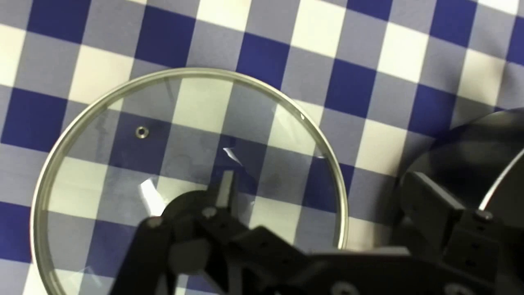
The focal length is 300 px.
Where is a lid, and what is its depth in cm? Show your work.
Pixel: (190, 123)
Edge pixels: (33, 201), (328, 144)
Span in pixels = √((328 - 33)² + (201 - 144)²) = 300 px
True span ≈ 23.8 cm
Depth = focal length · true span / span in pixels = 300 · 23.8 / 300 = 23.8 cm
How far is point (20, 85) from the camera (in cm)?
23.3
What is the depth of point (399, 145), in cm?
27.0
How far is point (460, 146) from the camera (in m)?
0.211
